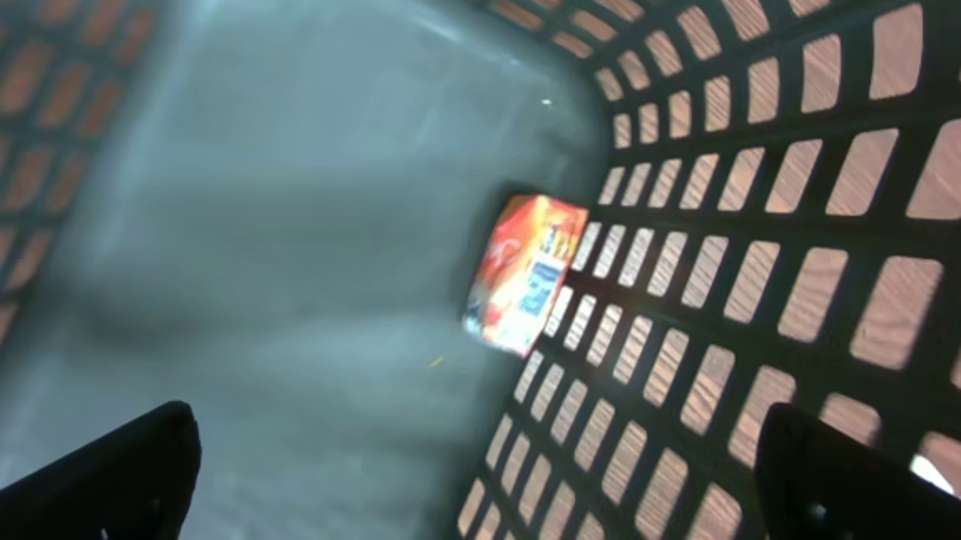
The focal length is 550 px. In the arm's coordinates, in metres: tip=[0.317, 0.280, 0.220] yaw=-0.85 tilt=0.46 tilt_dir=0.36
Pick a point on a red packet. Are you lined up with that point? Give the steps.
Red packet: pixel (537, 233)
Going straight down, the gripper lands at: (403, 294)
Offset right in the image ~ 0.057 m
Offset up in the image ~ 0.033 m
Image right, in the arm's axes = (cos(yaw), sin(yaw)) = (cos(-0.85), sin(-0.85)) = (0.660, -0.751)
Image up, in the arm's axes = (-sin(yaw), cos(yaw)) = (0.751, 0.660)
Move = offset right * image right + offset up * image up = 0.057 * (0.660, -0.751) + 0.033 * (0.751, 0.660) = (0.062, -0.021) m
Target = tip + move = (0.317, 0.280) + (0.062, -0.021) = (0.379, 0.259) m
Distance to move = sqrt(0.062**2 + (-0.021)**2) = 0.065 m
Lined up (within 0.02 m)? 0.065 >= 0.02, so no
